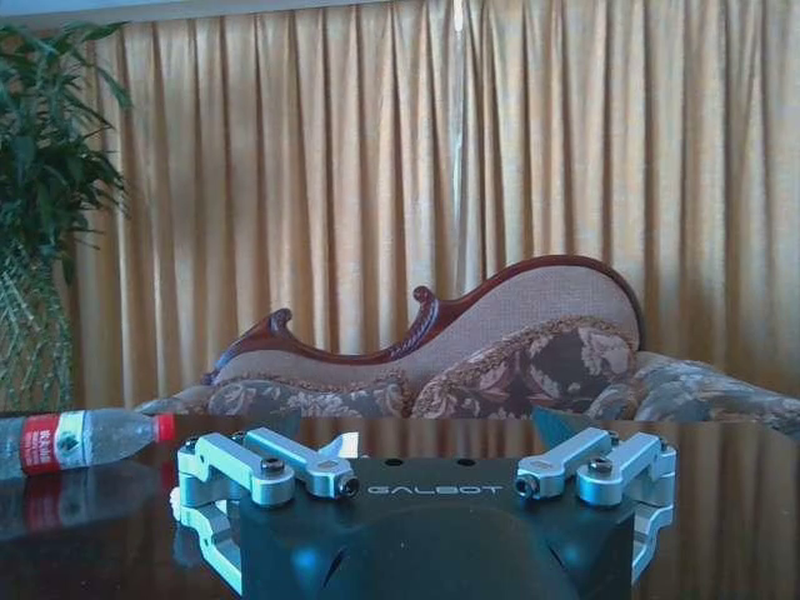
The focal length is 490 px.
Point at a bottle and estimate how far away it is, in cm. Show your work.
Position in the image: (81, 438)
Opposite edges: (83, 411), (88, 465)
Size in the image = √((88 − 83)² + (465 − 411)²) = 54 px
Real size ≈ 5.8 cm
Distance from the camera = focal length × real size / size in the image = 490 × 5.8 / 54 = 52.6 cm
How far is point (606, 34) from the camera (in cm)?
226.3
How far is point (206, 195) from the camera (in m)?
2.492
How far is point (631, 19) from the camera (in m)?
2.244
